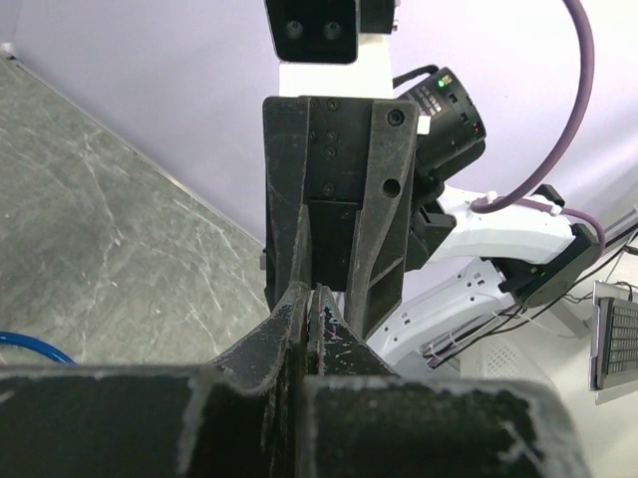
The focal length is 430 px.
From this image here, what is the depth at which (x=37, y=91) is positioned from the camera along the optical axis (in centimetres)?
72.9

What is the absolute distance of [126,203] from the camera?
0.690 metres

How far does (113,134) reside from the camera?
0.776 meters

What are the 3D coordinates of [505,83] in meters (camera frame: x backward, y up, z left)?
(-0.671, 0.247, -0.296)

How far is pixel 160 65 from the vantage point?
0.748 meters

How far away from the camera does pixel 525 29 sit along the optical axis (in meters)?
0.633

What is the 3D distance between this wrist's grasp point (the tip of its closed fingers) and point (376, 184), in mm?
65

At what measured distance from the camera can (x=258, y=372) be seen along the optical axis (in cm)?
7.6

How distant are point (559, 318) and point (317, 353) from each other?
902 mm

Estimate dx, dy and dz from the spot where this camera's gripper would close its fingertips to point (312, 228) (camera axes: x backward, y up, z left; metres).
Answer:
(-0.068, 0.024, 0.001)

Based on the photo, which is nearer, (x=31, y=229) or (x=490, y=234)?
(x=490, y=234)

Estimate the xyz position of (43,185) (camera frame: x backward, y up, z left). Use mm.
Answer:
(-617, 76, 390)

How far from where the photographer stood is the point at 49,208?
59.7 cm

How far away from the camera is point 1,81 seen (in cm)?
69.7

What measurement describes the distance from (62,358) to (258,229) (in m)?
0.450

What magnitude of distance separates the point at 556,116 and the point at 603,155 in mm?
123

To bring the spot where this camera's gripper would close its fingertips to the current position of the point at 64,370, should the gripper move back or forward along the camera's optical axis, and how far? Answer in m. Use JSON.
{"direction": "back", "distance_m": 0.115}

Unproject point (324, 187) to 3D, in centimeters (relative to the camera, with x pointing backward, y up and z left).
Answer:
(-21.1, 2.5, -0.3)

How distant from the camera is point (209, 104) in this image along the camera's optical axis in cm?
76.5

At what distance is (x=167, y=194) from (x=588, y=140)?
2.395ft

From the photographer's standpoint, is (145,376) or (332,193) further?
(332,193)

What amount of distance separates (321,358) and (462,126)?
23.2 centimetres

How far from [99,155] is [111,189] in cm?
7.6

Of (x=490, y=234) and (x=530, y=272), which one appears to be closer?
(x=490, y=234)

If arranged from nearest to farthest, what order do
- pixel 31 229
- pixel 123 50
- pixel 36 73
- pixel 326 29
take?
pixel 326 29 < pixel 31 229 < pixel 123 50 < pixel 36 73

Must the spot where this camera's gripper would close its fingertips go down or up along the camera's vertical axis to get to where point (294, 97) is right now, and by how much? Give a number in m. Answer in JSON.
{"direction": "up", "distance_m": 0.084}

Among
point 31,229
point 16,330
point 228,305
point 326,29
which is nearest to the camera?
point 326,29
